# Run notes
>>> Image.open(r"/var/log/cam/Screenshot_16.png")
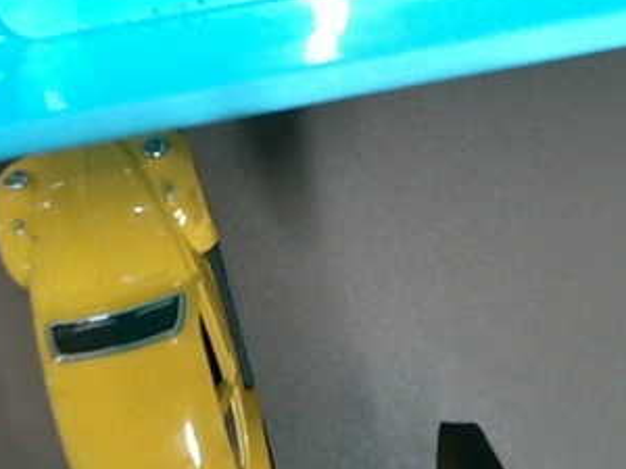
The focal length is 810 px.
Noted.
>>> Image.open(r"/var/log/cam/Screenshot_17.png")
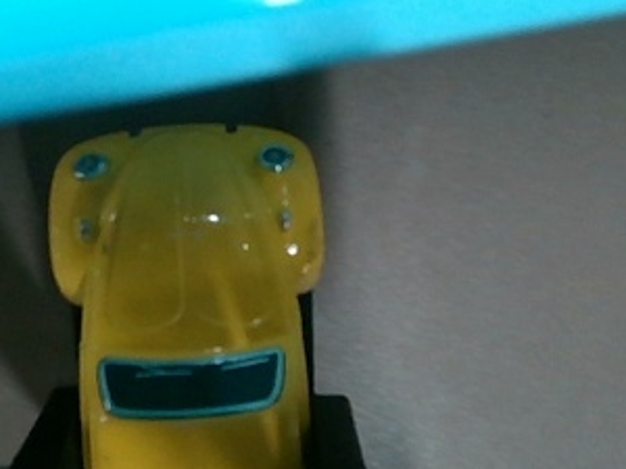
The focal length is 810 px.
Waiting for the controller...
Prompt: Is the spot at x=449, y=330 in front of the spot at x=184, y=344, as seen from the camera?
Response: No.

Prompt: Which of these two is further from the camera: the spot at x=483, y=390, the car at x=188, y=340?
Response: The spot at x=483, y=390.

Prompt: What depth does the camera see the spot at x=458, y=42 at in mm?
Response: 158 mm.

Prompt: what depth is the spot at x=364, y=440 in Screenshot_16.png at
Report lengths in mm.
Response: 224 mm.

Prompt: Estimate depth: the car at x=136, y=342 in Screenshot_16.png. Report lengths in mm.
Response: 167 mm.

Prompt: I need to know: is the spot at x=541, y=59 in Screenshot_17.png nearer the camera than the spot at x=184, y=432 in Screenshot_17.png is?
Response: No.

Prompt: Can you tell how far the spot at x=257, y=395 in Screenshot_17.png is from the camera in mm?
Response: 133 mm.

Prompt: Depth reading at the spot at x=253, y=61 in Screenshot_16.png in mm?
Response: 133 mm.

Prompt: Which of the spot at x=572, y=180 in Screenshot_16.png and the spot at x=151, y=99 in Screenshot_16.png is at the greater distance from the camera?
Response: The spot at x=572, y=180 in Screenshot_16.png.

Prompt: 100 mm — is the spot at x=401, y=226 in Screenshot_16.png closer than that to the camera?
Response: No.

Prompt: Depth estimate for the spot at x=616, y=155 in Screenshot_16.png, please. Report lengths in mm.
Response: 210 mm.

